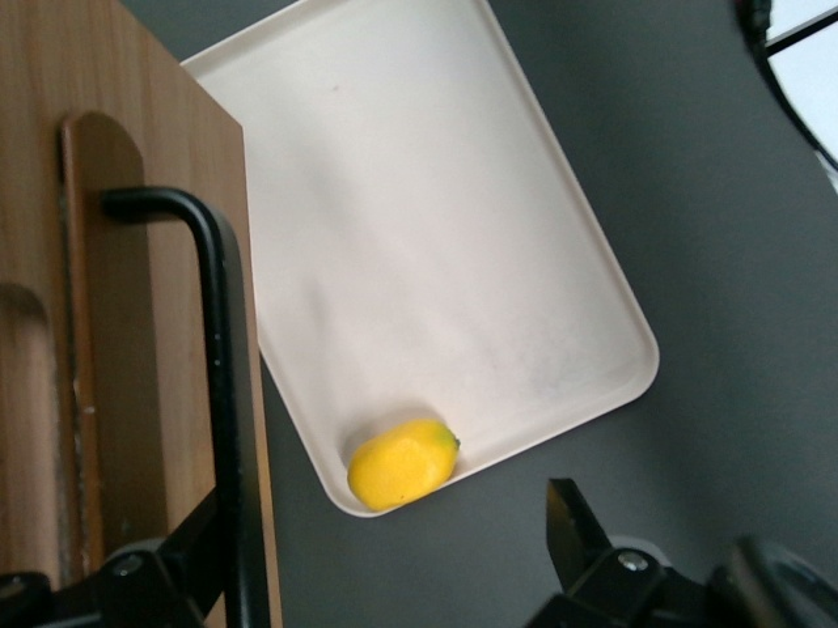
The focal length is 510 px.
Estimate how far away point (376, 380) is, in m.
0.39
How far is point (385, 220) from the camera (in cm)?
38.9
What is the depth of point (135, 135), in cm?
15.7
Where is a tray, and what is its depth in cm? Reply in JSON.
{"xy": [432, 234], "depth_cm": 38.7}
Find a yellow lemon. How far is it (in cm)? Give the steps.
Pixel: (400, 466)
Endpoints: (351, 490), (456, 438)
Span in the image = √((456 - 351)² + (490 - 438)²) = 117 px
Real span ≈ 8.3 cm
Distance = focal length · real span / span in the image = 510 · 8.3 / 117 = 36.2 cm
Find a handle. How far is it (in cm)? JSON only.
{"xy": [216, 366], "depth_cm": 12.2}
